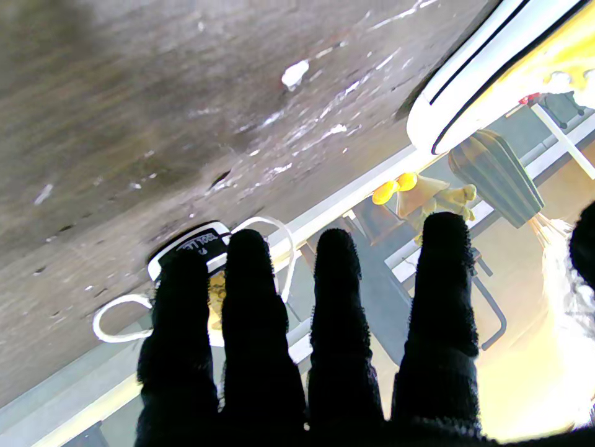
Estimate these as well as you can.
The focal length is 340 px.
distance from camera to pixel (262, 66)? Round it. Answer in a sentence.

I'd say 10cm.

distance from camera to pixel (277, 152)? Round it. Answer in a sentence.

I'd say 18cm.

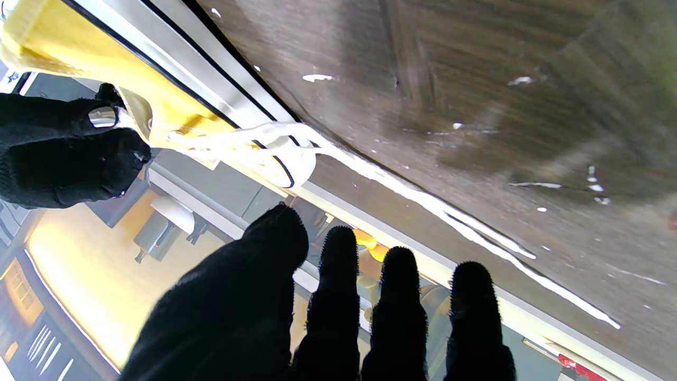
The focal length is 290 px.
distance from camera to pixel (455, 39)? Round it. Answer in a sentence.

I'd say 7cm.

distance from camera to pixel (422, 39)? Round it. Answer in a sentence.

I'd say 8cm.

